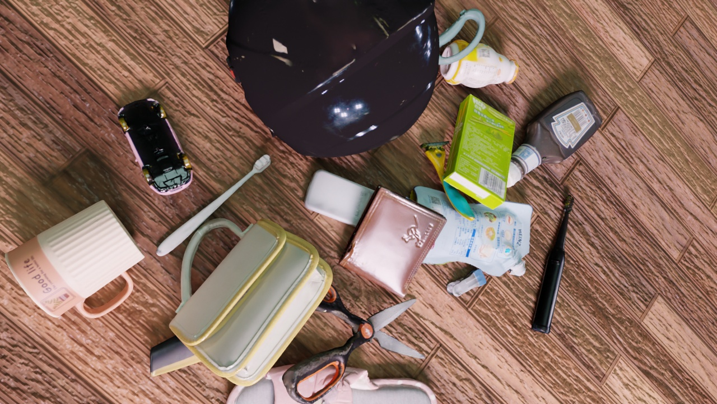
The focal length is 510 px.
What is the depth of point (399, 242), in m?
0.647
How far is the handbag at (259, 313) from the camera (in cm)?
57.2
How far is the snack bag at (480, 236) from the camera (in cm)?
72.3
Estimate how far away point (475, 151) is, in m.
0.706
